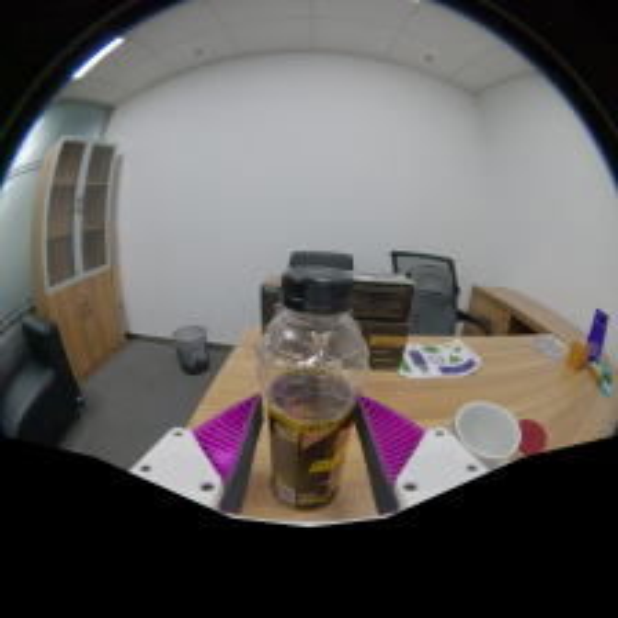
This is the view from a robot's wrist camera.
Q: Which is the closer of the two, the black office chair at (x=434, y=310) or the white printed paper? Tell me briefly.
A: I'd say the white printed paper.
